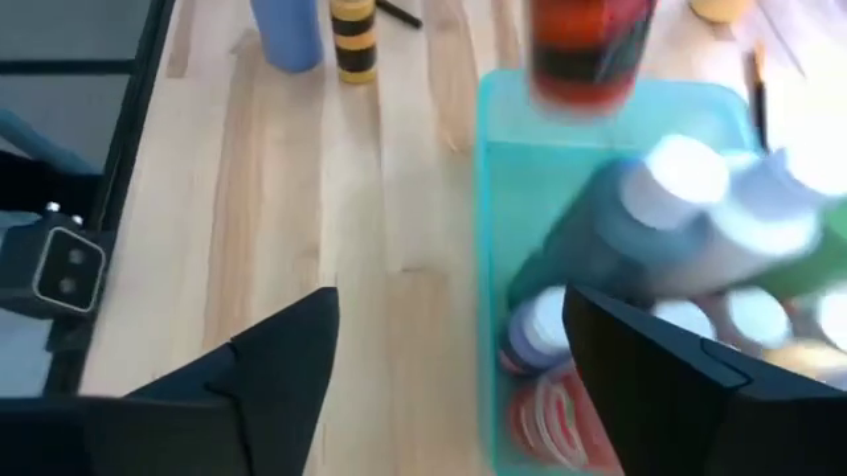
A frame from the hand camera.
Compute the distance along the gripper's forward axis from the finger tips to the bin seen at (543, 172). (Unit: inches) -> 9.5
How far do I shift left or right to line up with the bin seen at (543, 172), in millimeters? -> right: 85
